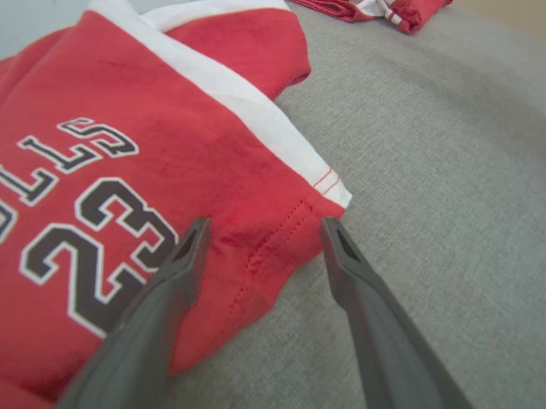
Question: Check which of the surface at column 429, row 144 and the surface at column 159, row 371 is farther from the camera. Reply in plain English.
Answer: Of the surface at column 429, row 144 and the surface at column 159, row 371, the one sitting further away is the surface at column 429, row 144.

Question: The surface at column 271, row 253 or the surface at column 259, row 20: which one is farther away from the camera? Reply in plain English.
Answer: Of the surface at column 271, row 253 and the surface at column 259, row 20, the more remote from the camera is the surface at column 259, row 20.

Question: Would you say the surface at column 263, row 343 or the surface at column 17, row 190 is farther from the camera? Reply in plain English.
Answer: Of the surface at column 263, row 343 and the surface at column 17, row 190, the more distant from the viewpoint is the surface at column 263, row 343.

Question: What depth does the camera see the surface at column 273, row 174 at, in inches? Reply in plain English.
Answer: From the lens, the surface at column 273, row 174 is about 4.3 in away.

